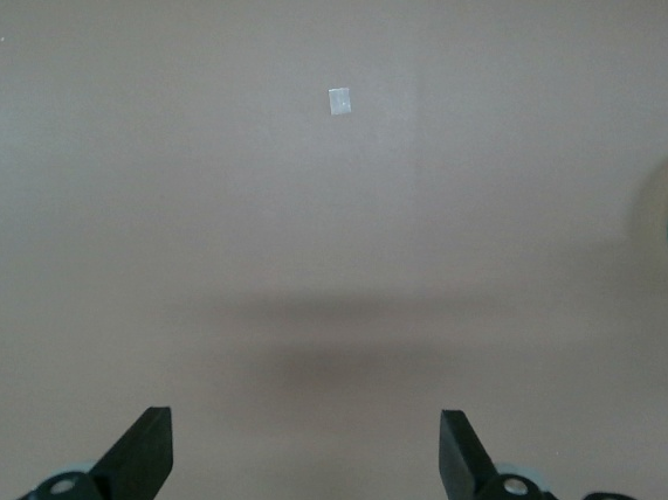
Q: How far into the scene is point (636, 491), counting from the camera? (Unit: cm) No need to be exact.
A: The depth is 58 cm.
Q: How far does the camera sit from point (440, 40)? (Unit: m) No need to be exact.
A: 0.52 m or so.
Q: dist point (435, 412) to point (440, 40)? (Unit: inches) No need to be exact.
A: It's about 18 in.
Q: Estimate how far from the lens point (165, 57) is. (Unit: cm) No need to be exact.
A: About 54 cm.
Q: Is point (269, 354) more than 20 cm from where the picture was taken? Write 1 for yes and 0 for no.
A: 1
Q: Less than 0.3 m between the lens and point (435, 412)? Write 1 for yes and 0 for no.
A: 0
